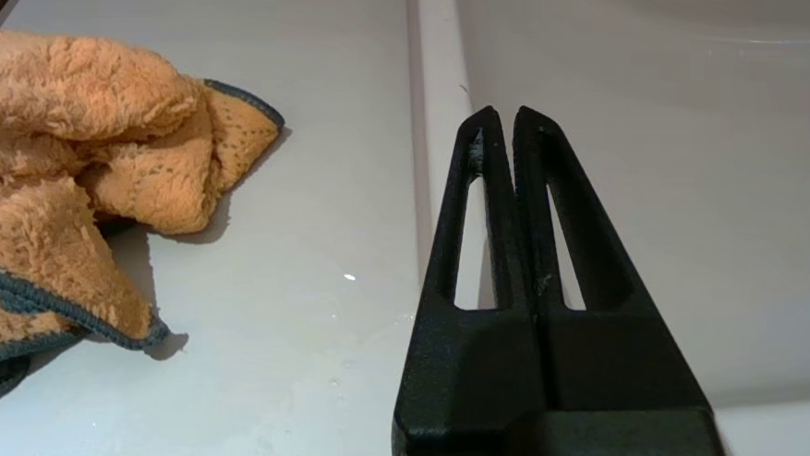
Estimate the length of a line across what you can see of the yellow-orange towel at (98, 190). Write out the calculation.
Actual span ≈ 11.0 cm
Edges: (66, 36), (131, 348)
Span in the image = √((131 − 66)² + (348 − 36)²) = 319 px
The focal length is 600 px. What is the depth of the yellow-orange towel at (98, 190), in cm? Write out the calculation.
Distance = focal length × actual span ÷ span in the image = 600 × 11.0 ÷ 319 = 20.7 cm
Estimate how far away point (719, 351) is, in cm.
26.0
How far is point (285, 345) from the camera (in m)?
0.210
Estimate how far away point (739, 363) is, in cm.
25.7
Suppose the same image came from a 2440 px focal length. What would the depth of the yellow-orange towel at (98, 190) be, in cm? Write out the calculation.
Distance = focal length × actual span ÷ span in the image = 2440 × 11.0 ÷ 319 = 84.1 cm
